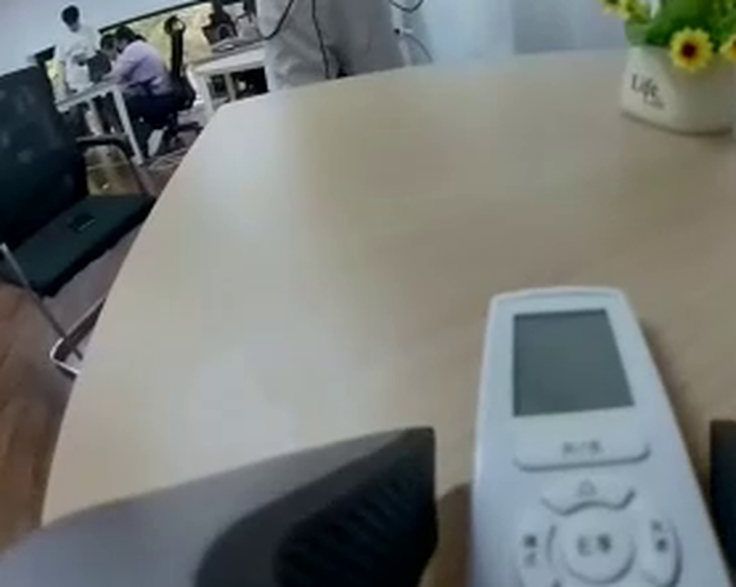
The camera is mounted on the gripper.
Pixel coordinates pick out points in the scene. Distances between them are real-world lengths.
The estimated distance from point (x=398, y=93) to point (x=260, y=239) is 35.7 cm.
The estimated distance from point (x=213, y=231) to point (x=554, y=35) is 134.3 cm.
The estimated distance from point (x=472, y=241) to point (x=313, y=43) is 109.4 cm.
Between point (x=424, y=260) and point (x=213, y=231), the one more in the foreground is point (x=424, y=260).
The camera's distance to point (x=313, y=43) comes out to 103.7 cm.
